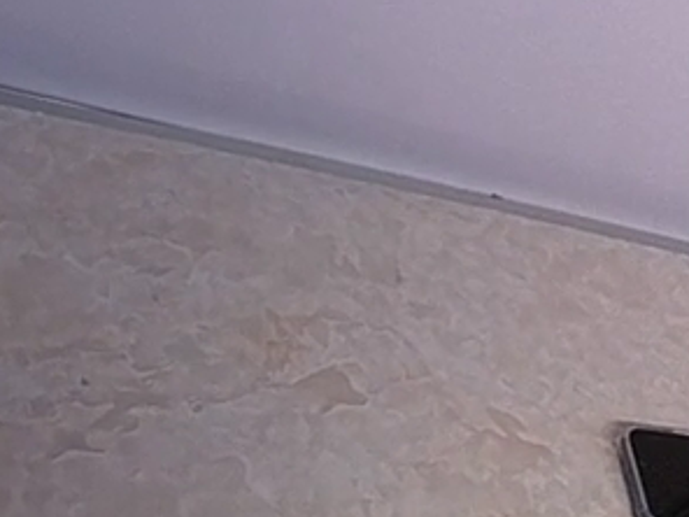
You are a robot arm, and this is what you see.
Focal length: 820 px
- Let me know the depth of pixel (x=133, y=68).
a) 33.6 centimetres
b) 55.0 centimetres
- b
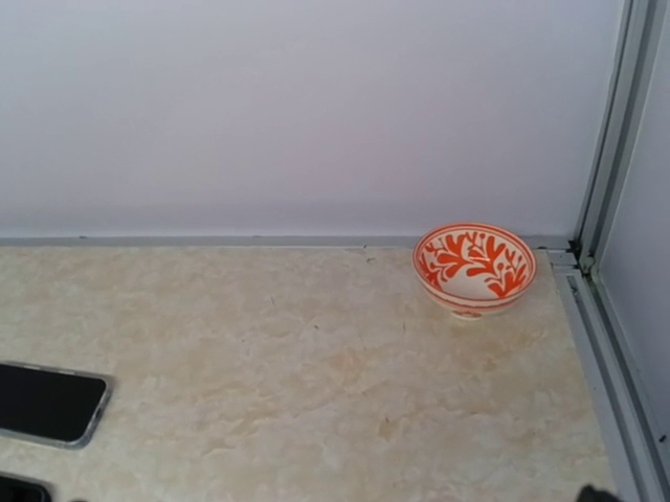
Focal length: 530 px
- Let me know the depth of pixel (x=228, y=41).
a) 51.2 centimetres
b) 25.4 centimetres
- a
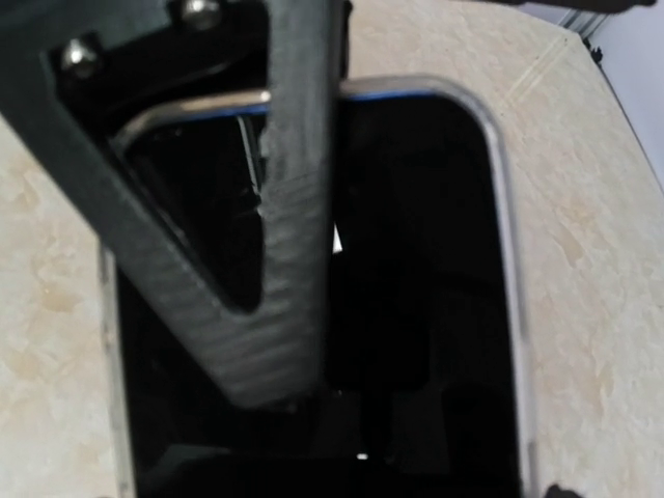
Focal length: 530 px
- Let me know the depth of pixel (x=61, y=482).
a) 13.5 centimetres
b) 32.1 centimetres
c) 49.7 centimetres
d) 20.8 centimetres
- d
